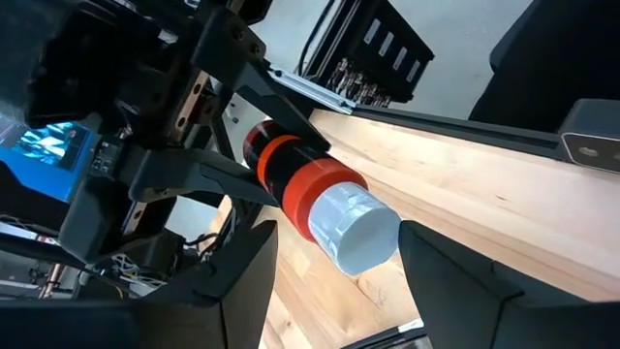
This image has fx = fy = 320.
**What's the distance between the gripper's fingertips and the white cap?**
around 1.8 cm

